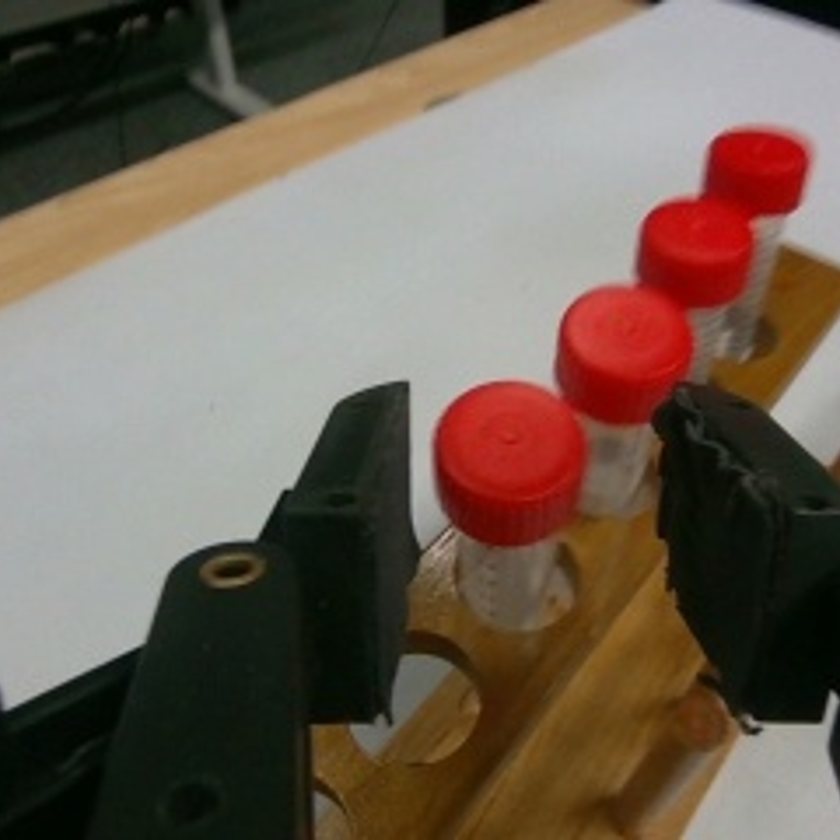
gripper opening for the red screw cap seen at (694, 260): 19 mm.
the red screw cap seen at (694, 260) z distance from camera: 131 mm.
